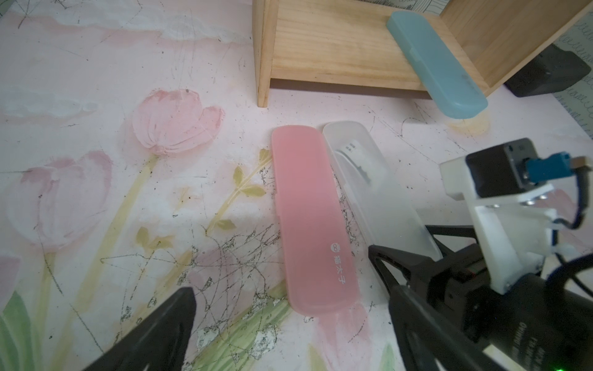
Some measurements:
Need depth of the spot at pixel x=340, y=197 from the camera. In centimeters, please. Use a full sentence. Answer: Seen from the camera, the spot at pixel x=340, y=197 lies at a depth of 27.6 cm.
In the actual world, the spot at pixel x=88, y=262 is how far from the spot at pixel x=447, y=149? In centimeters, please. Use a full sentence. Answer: The straight-line distance between the spot at pixel x=88, y=262 and the spot at pixel x=447, y=149 is 50.6 cm.
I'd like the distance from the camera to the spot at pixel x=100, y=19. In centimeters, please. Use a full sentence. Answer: In this image, the depth of the spot at pixel x=100, y=19 is roughly 33.3 cm.
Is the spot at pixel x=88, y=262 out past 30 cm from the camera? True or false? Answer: false
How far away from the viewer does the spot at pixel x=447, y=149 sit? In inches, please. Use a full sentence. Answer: From the viewpoint of this photo, the spot at pixel x=447, y=149 is 14.3 in away.
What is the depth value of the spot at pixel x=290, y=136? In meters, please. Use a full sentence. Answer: The spot at pixel x=290, y=136 lies at roughly 0.283 m from the camera.
